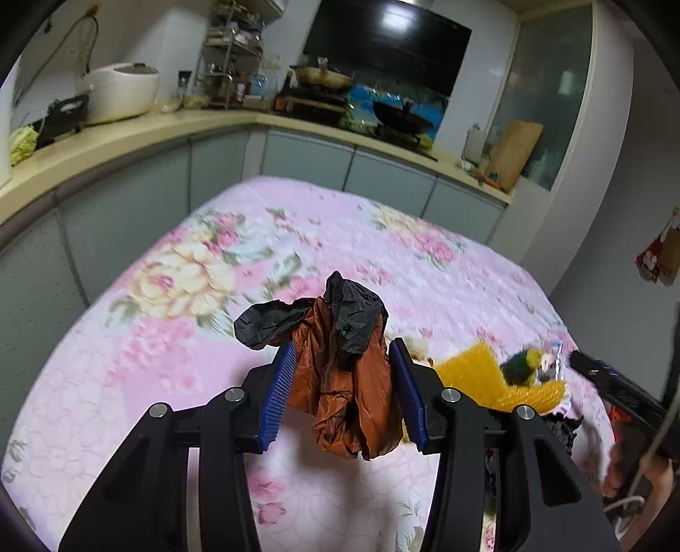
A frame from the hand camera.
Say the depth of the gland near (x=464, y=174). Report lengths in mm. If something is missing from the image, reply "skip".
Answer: skip
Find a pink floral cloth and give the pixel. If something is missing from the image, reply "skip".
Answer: (x=191, y=382)
